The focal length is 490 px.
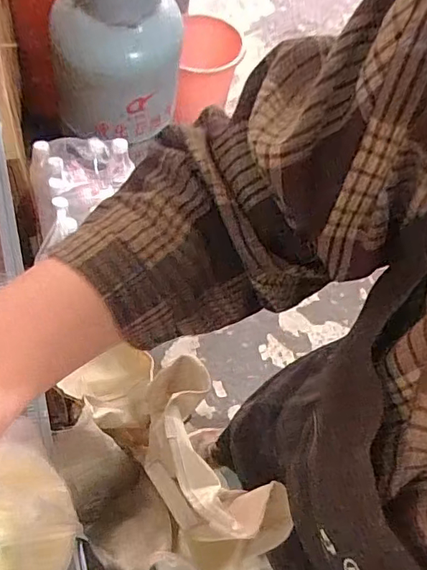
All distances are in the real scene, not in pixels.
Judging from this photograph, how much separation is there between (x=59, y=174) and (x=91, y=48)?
1.188ft

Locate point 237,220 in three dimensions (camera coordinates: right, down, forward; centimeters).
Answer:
(1.1, -3.2, 28.8)

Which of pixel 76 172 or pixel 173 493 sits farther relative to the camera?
pixel 76 172

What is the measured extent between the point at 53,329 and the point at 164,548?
441mm

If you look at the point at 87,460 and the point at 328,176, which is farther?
the point at 87,460

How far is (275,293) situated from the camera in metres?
0.322

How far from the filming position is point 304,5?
2100mm

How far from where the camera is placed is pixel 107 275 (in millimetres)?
258

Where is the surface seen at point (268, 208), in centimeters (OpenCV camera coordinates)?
(2.6, -3.8, 28.4)

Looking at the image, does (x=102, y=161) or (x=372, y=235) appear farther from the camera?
(x=102, y=161)

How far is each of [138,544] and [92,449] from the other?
0.495ft

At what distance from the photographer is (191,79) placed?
1.619 meters

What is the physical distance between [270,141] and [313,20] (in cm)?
203.1

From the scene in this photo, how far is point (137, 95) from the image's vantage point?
4.106 ft

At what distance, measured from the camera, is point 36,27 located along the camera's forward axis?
142.1 cm

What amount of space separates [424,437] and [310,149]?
135mm

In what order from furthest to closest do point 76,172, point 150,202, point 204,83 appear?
point 204,83 > point 76,172 > point 150,202

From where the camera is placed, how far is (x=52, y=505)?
0.337 m

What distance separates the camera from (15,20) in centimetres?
134.4

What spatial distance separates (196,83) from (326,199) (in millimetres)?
1489

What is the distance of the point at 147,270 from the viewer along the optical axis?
0.271 metres

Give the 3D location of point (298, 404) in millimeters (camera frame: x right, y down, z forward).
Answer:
(92, 137, 553)

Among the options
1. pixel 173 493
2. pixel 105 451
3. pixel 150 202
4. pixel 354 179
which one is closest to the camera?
pixel 354 179
